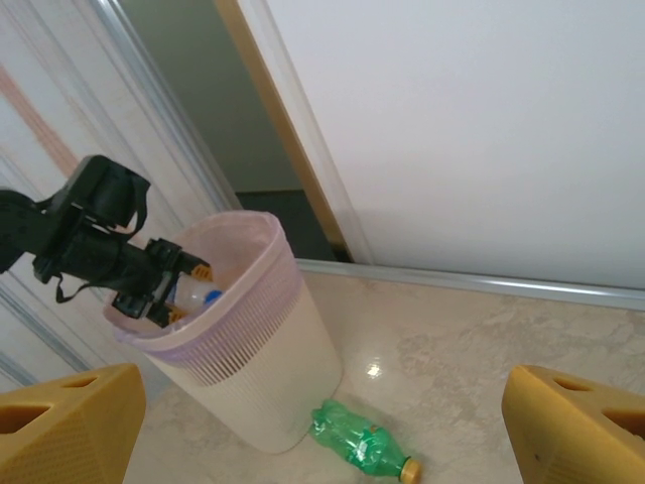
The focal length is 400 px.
I'd like the distance from the camera to the surface at x=472, y=395. Answer in cm. Answer: 56.5
What's the difference between how far the surface at x=625, y=67 is and how far the surface at x=44, y=276 is from the camera? Answer in cm. Answer: 8.1
depth from camera for the surface at x=147, y=376
Answer in cm. Answer: 87.9
Let me know how far beyond the surface at x=381, y=465 the surface at x=188, y=88 sits along the viewing direction. Answer in cm. Answer: 249.7
